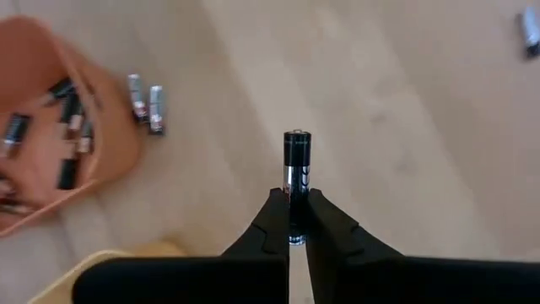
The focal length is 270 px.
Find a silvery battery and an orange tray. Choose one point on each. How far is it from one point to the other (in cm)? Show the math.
Silvery battery: pixel (156, 89), depth ≈ 26.5 cm
Orange tray: pixel (40, 59), depth ≈ 24.7 cm
Difference across the image ≈ 10.3 cm
Depth difference = 26.5 − 24.7 = 1.8 cm
Total distance = √(difference across the image² + depth difference²) = √(10.3² + 1.8²) = 10.5 cm
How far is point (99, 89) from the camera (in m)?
0.235
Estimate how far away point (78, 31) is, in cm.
29.0
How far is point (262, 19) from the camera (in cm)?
26.8
